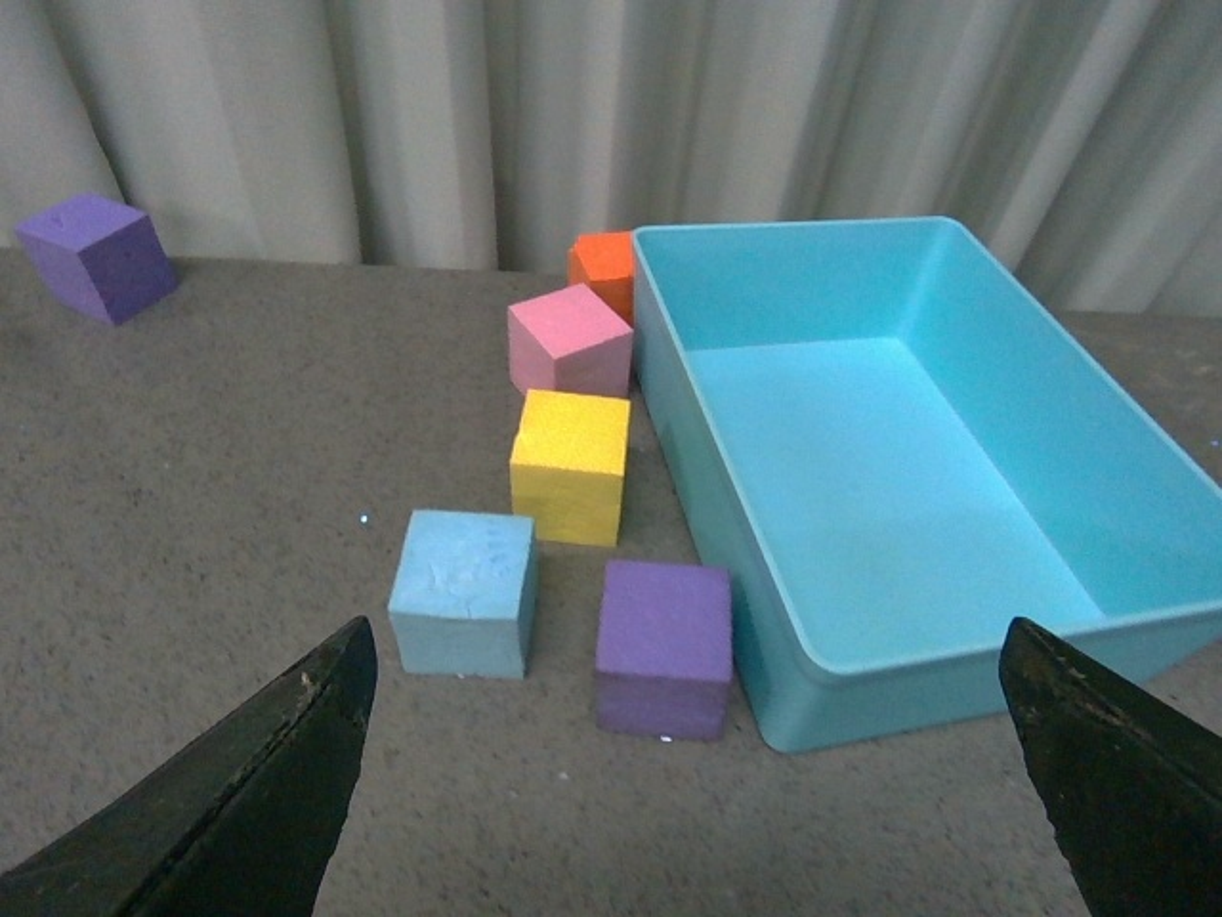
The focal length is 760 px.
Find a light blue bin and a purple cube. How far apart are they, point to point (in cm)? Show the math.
Light blue bin: at (909, 467), depth ~ 49.5 cm
Purple cube: at (663, 669), depth ~ 31.7 cm
Difference in the image plane ~ 19.2 cm
Depth difference = 49.5 - 31.7 = 17.8 cm
Total distance = sqrt(difference in the image plane**2 + depth difference**2) = sqrt(19.2**2 + 17.8**2) = 26.2 cm
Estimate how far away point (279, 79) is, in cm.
50.7
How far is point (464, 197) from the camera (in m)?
0.582
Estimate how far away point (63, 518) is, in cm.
41.9
